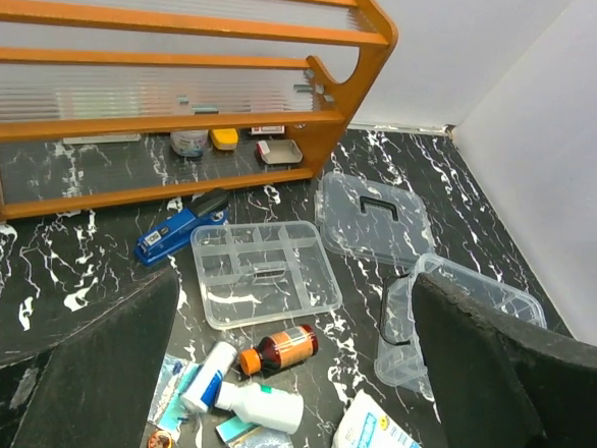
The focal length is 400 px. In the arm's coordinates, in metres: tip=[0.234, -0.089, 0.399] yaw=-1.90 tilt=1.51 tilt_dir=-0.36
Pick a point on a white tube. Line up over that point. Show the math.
White tube: at (208, 375)
Going straight down, the gripper lands at: (167, 436)
Gap right in the picture ≈ 0.031 m
Gap up in the picture ≈ 0.063 m
Picture right, in the arm's axes = (cos(yaw), sin(yaw)) = (cos(-1.90), sin(-1.90)) = (-0.323, -0.946)
Picture up, in the arm's axes = (-sin(yaw), cos(yaw)) = (0.946, -0.323)
Move = gap right * picture right + gap up * picture up = 0.031 * (-0.323, -0.946) + 0.063 * (0.946, -0.323) = (0.050, -0.050) m
New position = tip + move = (0.234, -0.089) + (0.050, -0.050) = (0.284, -0.139) m
Length of the move = sqrt(0.050^2 + (-0.050)^2) = 0.071 m
Lined up to begin with (within 0.02 m)? 0.071 >= 0.02, so no
